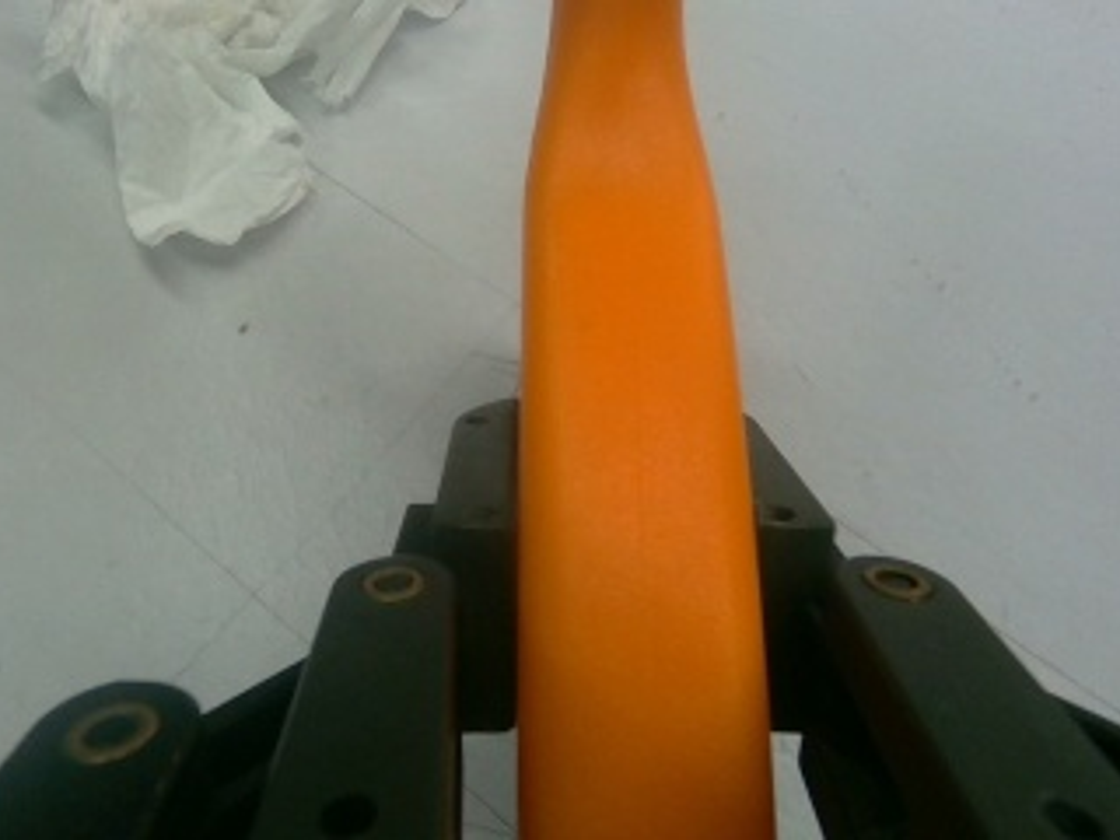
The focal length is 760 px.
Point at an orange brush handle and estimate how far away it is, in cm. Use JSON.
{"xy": [642, 705], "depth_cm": 6.7}
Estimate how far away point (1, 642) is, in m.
0.163
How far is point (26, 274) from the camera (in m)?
0.198
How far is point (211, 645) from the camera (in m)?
0.162
